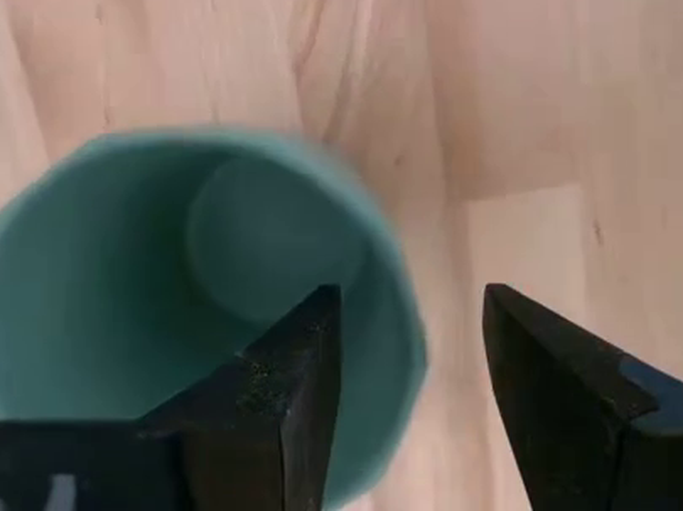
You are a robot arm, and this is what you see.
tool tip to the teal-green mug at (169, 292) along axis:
0.06 m
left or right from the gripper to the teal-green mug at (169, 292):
left
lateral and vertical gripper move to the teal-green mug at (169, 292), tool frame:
left by 0.07 m, down by 0.03 m
